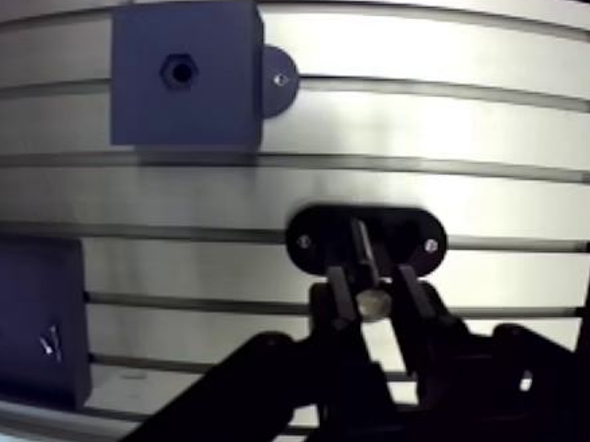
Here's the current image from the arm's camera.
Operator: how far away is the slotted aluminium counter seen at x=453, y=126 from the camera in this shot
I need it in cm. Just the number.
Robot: 31.7
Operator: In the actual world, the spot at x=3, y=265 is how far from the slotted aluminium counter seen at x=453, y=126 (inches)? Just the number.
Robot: 13.1
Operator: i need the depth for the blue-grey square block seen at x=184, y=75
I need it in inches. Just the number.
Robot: 10.1
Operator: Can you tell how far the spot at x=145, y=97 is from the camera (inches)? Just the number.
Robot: 9.9
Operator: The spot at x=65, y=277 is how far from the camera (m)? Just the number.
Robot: 0.334
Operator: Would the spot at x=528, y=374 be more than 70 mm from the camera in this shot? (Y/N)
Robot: Y
